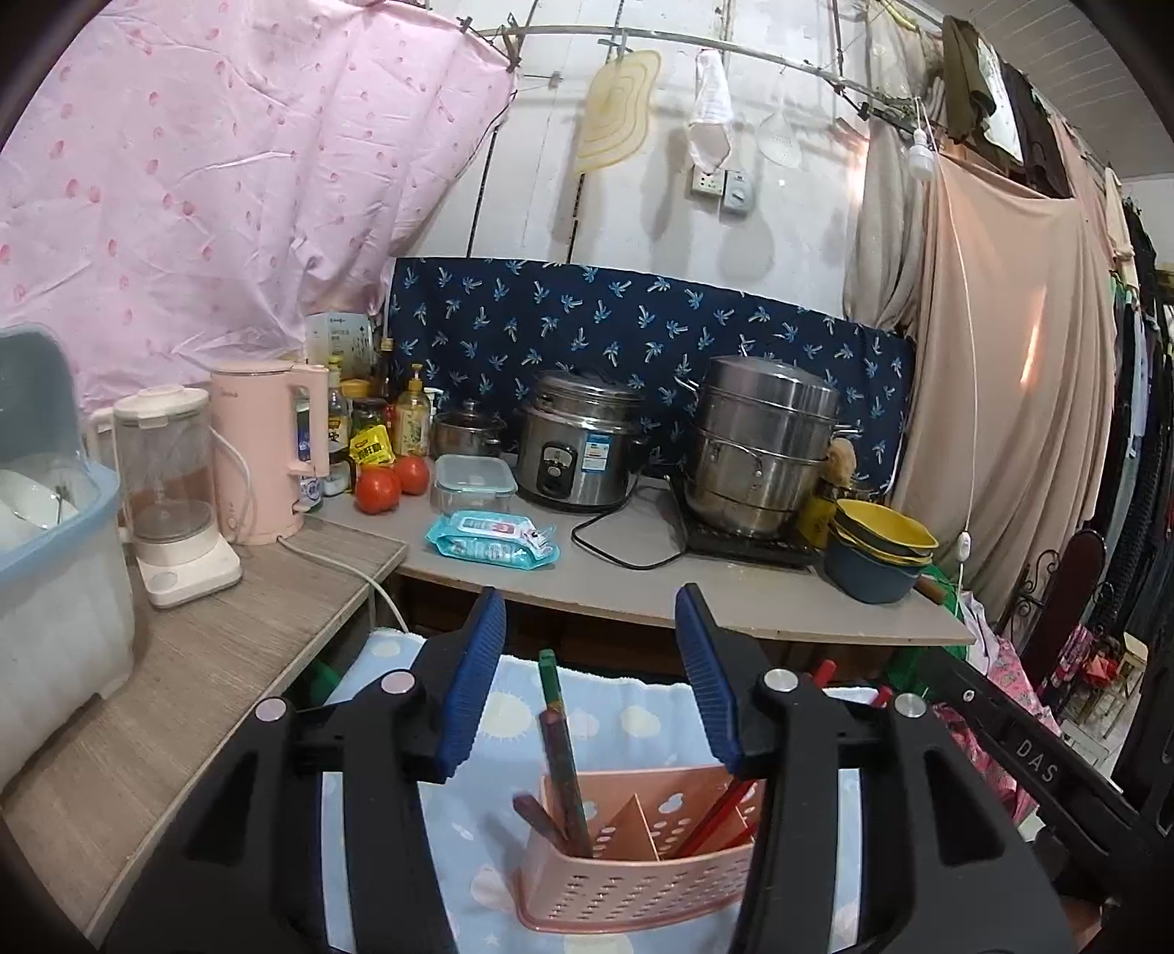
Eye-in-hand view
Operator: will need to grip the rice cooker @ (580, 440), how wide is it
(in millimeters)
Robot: 241 mm
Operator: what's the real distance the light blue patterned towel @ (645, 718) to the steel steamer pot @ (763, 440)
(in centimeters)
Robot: 52.0 cm
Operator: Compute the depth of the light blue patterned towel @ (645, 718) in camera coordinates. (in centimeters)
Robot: 43.1 cm
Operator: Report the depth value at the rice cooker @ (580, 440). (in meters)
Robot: 0.851 m
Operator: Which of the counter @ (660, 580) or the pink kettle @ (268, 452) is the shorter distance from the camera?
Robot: The pink kettle
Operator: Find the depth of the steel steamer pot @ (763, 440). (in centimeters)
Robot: 75.5 cm
